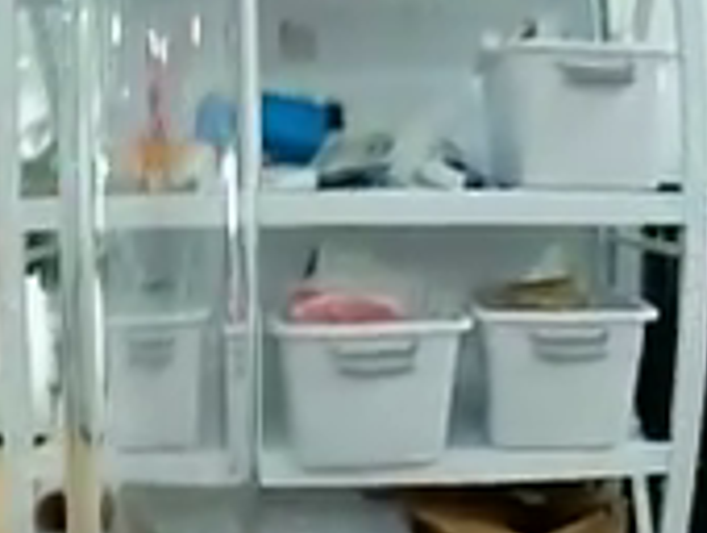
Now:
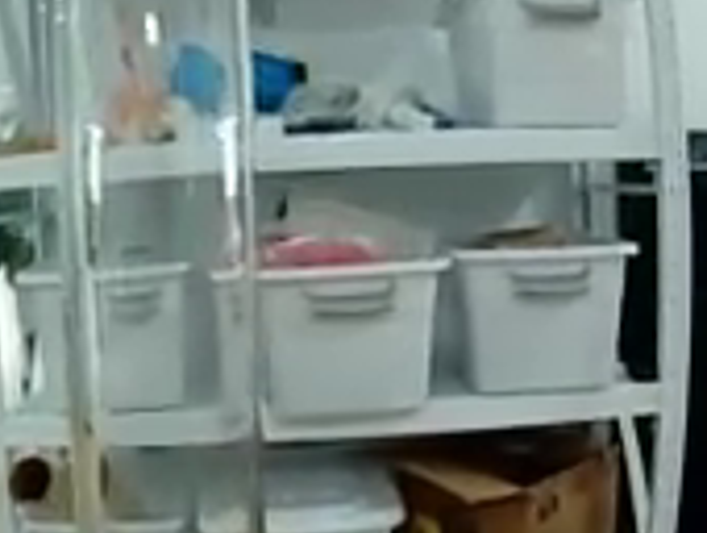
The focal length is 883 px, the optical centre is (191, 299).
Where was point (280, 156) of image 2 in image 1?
[310, 210]
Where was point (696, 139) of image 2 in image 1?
out of view
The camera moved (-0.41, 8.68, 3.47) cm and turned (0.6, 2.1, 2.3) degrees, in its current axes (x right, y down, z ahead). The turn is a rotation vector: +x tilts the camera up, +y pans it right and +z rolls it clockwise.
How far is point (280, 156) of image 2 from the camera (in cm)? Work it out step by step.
Same point in image 1: (310, 210)
Lens distortion: small
Without the rotation = (310, 210) rotated by (-0.6, -2.1, -2.3) degrees = (274, 216)
Parallax in y = 216 - 156 = 60 px
Pixels from centre = 216 - 299 = -83 px
Depth = (focal length · move down - pixels from centre · move ahead) / parallax = (883 · 8.68 - (-83) · 3.47) / 60 = (7664.44 - (-288.01)) / 60 = 7952.45 / 60 = 132.5 cm
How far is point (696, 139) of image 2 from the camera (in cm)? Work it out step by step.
Same point in image 1: out of view, so can't triangulate
Depth ≈ 162.3 cm
